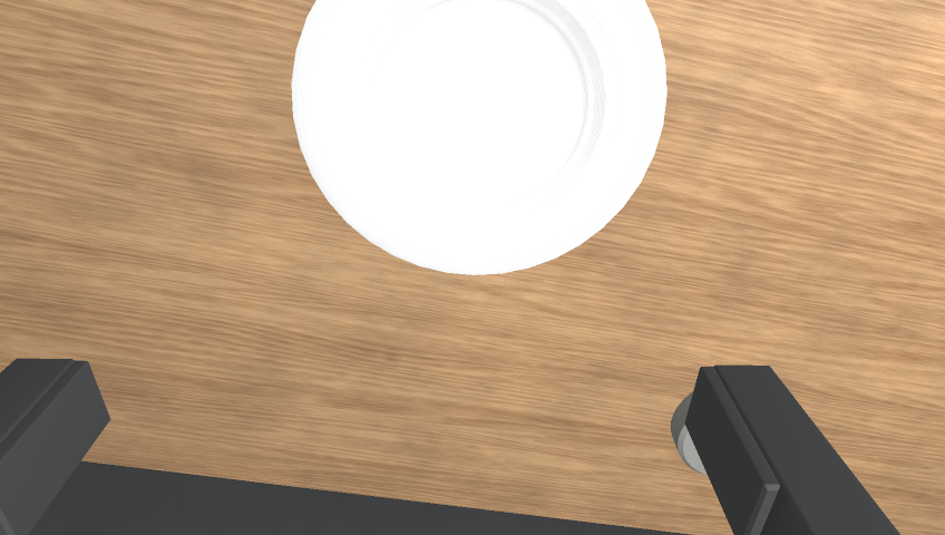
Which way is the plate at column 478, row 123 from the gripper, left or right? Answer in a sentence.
The side of the gripper that the plate at column 478, row 123 is on is the right.
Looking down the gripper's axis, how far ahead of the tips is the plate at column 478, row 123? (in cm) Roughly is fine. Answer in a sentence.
Along where the gripper points, the separation between its tips and the plate at column 478, row 123 is 23 cm.
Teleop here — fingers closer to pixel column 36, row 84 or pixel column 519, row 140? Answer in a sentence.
Considering pixel column 36, row 84 and pixel column 519, row 140, the one nearest the gripper tips turns out to be pixel column 519, row 140.
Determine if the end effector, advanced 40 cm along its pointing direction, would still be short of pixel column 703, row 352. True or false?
False.
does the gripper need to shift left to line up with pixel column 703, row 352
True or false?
False.
